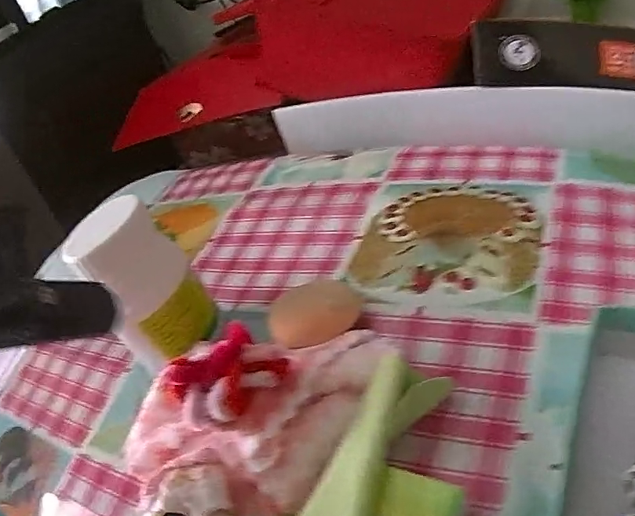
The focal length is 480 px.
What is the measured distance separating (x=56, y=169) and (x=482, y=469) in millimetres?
703

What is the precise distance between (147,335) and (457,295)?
0.166 m

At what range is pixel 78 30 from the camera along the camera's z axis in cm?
62.7

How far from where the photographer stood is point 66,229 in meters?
0.684

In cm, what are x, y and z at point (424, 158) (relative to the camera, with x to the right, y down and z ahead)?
(7.9, -7.9, 36.1)

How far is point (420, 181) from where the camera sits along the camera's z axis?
338 mm

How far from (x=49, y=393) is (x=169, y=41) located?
0.744m

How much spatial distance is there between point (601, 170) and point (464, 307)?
15.6 centimetres

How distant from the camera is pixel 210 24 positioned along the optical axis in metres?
0.786

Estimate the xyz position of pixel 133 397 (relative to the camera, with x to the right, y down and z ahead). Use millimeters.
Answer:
(-118, 80, 278)

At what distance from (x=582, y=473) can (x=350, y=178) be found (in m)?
0.275

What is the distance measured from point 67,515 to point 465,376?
235 mm

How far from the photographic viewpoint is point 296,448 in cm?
18.4

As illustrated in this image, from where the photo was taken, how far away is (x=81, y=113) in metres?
0.657

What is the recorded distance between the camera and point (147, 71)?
0.741m

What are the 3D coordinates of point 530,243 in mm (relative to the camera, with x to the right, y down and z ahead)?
(120, -12, 258)

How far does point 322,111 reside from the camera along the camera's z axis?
46.8cm

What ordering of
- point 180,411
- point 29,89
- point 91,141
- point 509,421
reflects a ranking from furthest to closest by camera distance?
1. point 91,141
2. point 29,89
3. point 180,411
4. point 509,421

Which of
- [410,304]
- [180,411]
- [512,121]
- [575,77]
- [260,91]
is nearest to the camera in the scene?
[180,411]

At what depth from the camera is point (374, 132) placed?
44.9cm

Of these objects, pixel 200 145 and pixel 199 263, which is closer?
pixel 199 263

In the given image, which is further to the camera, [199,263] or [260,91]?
[260,91]

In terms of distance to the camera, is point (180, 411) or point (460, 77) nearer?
point (180, 411)
